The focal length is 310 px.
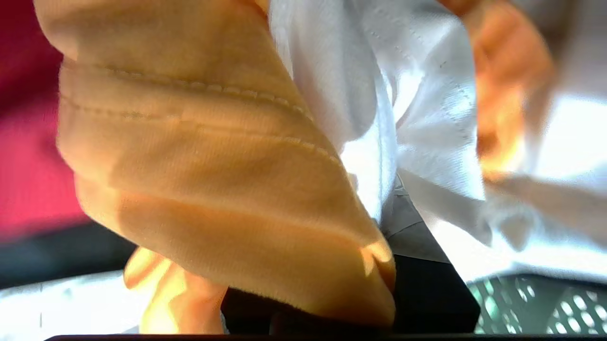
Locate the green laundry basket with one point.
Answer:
(536, 303)

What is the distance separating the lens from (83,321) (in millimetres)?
540
